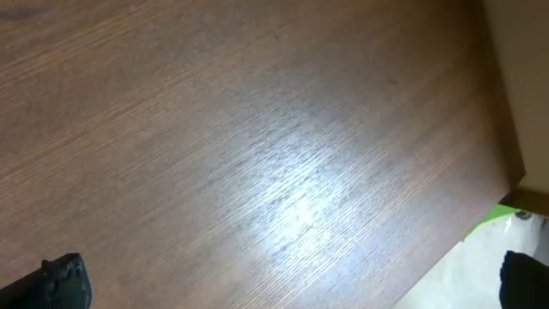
Depth estimate for the surface at (307, 143), please. Tell me briefly.
Roughly 34.1 centimeters.

Depth estimate for the surface at (379, 144), please. Tell me briefly.
Roughly 37.7 centimeters.

Depth estimate for the surface at (8, 305), please. Tell me briefly.
Roughly 7.3 centimeters.

Depth estimate for the surface at (451, 48), please. Tell me briefly.
Roughly 40.0 centimeters.

Depth estimate for the surface at (322, 290), please. Tell me briefly.
Roughly 37.7 centimeters.

Depth estimate for the surface at (143, 131), please. Tell me briefly.
Roughly 27.9 centimeters.

